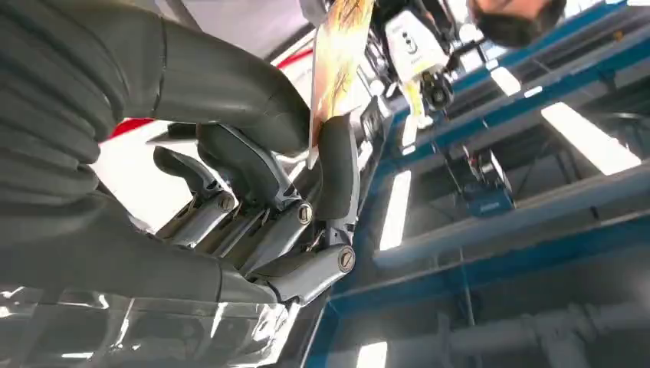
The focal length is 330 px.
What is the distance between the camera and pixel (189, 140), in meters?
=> approx. 1.305 meters
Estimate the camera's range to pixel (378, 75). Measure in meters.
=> approx. 2.094 meters
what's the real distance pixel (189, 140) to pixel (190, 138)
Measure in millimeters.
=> approx. 11 millimeters
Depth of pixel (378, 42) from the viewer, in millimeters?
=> approx. 1985 millimeters
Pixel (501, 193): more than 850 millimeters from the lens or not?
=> yep
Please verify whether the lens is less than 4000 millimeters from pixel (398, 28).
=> yep
